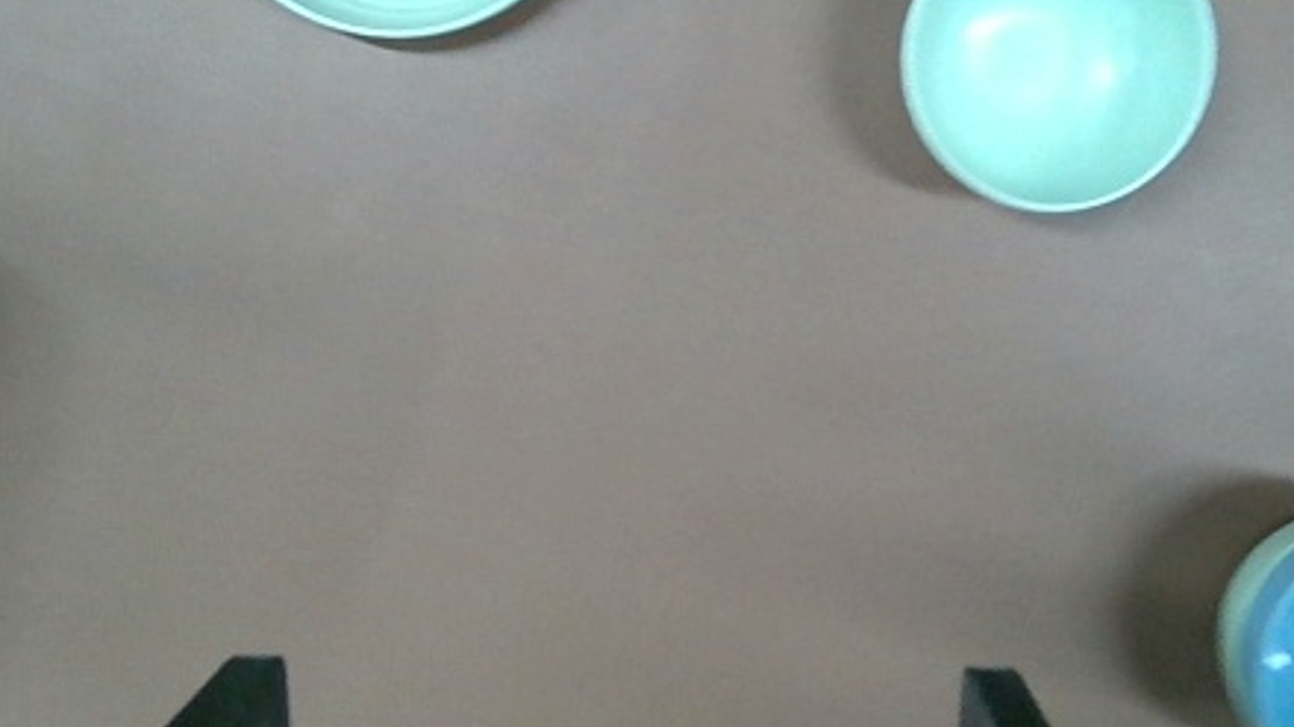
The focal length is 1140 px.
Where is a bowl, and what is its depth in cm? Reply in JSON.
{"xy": [1057, 27], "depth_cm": 53.9}
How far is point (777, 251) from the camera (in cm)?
56.1
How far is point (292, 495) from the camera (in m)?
0.58
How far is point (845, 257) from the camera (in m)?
0.56
